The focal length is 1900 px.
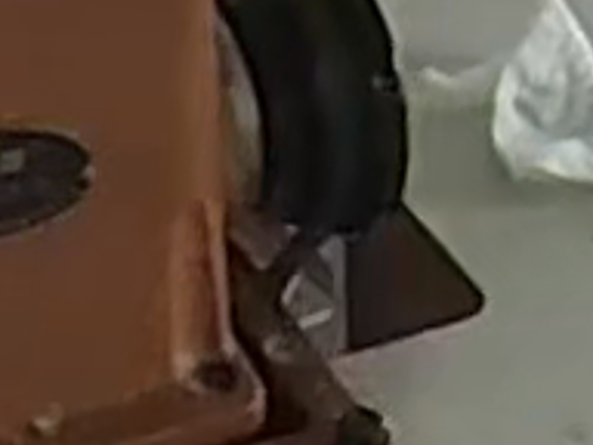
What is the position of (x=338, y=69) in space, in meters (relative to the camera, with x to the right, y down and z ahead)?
(0.012, -0.043, 0.534)

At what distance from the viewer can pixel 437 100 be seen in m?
0.662

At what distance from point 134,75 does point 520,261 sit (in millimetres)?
166

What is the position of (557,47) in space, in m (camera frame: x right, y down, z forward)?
(0.092, -0.061, 0.667)

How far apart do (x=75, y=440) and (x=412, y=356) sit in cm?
10.7

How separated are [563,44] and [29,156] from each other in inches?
10.20

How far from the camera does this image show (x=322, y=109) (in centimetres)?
53.9

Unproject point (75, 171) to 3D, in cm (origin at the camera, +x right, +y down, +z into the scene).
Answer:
(-5.4, -1.2, 47.8)

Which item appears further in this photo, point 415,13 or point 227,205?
point 415,13

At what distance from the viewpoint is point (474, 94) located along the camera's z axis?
660 millimetres

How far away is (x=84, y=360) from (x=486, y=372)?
0.119 m

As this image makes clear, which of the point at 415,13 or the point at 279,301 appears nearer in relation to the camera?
the point at 279,301

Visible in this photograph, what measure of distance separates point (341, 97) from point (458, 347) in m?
0.083

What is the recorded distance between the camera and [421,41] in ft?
2.297

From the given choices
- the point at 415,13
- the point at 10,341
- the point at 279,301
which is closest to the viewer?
the point at 10,341

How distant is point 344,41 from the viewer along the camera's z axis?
531 millimetres

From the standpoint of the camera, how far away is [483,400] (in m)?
0.541

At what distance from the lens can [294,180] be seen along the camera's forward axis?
54.7cm

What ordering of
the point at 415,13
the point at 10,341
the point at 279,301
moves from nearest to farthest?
the point at 10,341
the point at 279,301
the point at 415,13

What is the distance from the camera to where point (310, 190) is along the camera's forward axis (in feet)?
1.798

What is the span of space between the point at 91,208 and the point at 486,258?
0.152 m

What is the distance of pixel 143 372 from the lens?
51.6 centimetres
